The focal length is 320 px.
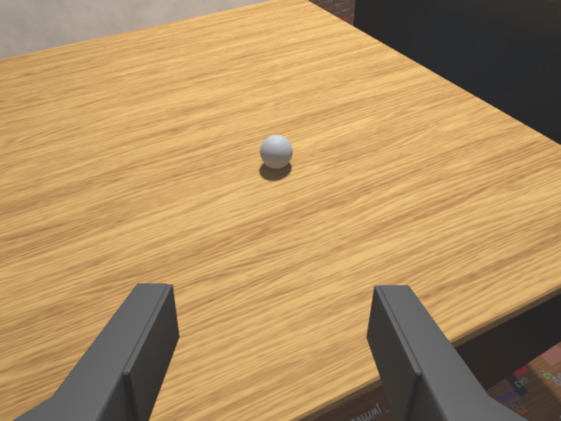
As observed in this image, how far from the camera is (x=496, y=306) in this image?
0.263 meters

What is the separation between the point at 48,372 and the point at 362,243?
286 mm

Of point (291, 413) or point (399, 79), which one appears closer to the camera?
point (291, 413)

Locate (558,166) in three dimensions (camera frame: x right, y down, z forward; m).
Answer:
(0.313, -0.050, 0.364)

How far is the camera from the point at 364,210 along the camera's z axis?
0.342 meters

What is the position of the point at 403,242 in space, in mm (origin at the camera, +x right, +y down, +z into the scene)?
(119, 31, 311)

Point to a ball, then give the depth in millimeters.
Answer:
[276, 151], 370 millimeters

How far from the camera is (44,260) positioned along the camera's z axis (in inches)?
13.08

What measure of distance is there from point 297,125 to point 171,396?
13.93 inches

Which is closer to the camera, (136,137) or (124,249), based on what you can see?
(124,249)

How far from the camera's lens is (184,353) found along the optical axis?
0.258 meters

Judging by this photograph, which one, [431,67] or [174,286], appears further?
[431,67]

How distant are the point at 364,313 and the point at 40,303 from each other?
0.958ft

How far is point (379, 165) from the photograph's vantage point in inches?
15.30

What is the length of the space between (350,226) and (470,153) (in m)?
0.190

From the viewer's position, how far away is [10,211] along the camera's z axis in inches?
15.17

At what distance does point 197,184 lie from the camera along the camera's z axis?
39.1cm

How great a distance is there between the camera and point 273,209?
354 millimetres
